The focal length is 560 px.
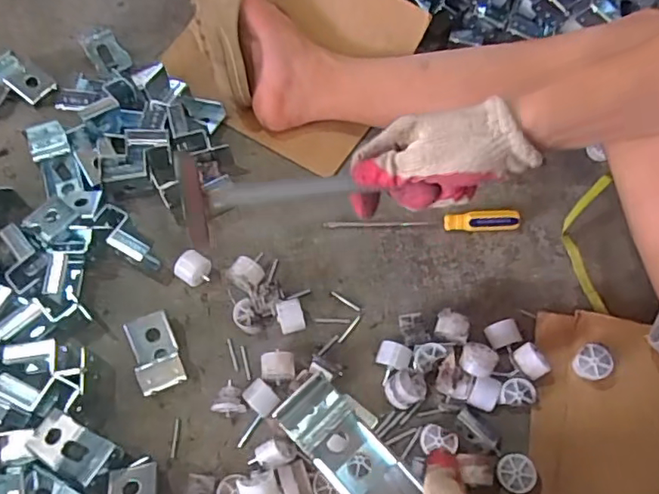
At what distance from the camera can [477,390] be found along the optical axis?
56.6 cm

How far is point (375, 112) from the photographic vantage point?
68.5 cm

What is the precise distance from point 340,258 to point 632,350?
322 mm

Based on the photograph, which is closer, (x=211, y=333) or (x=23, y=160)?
(x=211, y=333)

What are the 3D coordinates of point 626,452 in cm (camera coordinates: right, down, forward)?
(29.2, 20.3, 54.9)

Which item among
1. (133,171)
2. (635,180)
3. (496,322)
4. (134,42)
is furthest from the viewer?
(134,42)

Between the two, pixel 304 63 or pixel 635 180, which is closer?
pixel 635 180

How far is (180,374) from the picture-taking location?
574 mm

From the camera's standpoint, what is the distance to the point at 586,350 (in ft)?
1.857

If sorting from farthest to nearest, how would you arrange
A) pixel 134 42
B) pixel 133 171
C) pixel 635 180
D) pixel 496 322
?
pixel 134 42
pixel 133 171
pixel 496 322
pixel 635 180

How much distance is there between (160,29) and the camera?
82.0 cm

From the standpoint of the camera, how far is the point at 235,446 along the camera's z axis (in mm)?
561

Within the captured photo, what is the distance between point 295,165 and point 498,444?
398 mm

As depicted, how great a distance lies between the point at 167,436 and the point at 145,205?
276mm

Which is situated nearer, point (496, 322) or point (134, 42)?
point (496, 322)

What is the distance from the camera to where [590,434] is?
1.832ft

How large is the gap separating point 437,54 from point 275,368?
410 mm

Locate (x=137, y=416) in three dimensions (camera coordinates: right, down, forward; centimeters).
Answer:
(-19.8, 17.5, 57.6)

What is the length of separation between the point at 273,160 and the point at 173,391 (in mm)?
305

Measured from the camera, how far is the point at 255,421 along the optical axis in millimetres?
566

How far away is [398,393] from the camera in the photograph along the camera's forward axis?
55.5cm

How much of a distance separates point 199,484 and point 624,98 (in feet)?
1.623

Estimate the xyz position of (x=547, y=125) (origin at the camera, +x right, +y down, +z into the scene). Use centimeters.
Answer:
(15.8, -8.8, 40.3)
